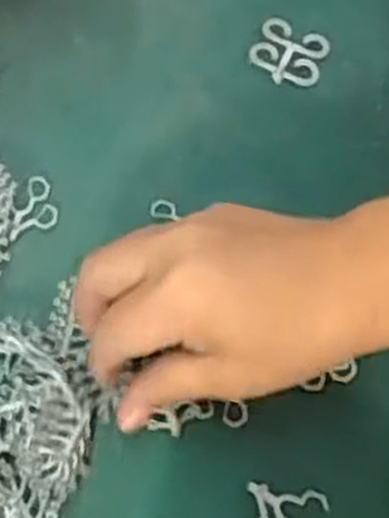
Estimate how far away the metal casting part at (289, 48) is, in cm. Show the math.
Edges: (249, 47), (321, 75)
Actual size ≈ 4.1 cm
Size in the image = √((321 - 249)² + (75 - 47)²) = 77 px
Focal length ≈ 890 px
Distance from the camera = focal length × actual size / size in the image = 890 × 4.1 / 77 = 47.4 cm
